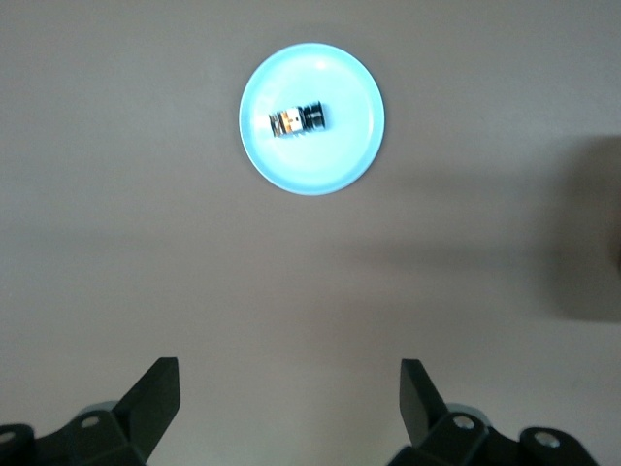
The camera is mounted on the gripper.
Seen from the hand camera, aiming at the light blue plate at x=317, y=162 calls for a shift up.
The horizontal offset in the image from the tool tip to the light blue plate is 15 mm right.
